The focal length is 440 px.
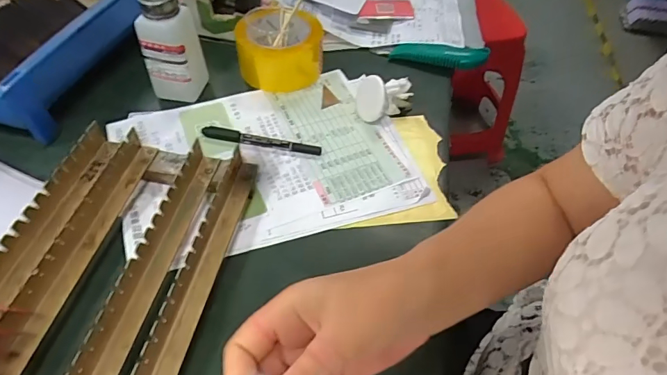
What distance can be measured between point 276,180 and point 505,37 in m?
0.943

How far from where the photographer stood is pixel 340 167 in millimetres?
475

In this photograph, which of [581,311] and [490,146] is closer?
[581,311]

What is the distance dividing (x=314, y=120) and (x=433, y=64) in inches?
7.53

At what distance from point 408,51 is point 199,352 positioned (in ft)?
1.488

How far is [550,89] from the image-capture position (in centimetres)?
171.6

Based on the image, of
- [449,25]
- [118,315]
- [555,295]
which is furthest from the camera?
[449,25]

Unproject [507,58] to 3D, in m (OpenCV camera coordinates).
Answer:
(0.489, -0.362, 1.231)

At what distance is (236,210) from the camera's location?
0.411m

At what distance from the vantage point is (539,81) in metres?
1.761

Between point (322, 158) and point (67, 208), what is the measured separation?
0.823 ft

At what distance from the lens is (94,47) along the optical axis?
1.640 feet

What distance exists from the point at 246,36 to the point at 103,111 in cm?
19.5

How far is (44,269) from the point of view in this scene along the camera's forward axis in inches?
13.62

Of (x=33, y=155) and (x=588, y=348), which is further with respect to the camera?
(x=33, y=155)

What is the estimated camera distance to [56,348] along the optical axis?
1.162 ft

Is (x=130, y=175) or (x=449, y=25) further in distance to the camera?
(x=449, y=25)

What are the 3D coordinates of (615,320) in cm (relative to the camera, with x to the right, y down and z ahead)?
(15.0, 7.1, 23.2)

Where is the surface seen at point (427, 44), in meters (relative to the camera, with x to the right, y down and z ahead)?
(0.129, -0.197, 0.600)

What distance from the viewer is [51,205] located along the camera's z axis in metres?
0.395

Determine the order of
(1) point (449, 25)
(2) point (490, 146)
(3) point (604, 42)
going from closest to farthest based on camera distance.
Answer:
(1) point (449, 25) < (2) point (490, 146) < (3) point (604, 42)

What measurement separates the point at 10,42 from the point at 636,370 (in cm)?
60.8

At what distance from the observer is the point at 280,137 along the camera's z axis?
496 mm
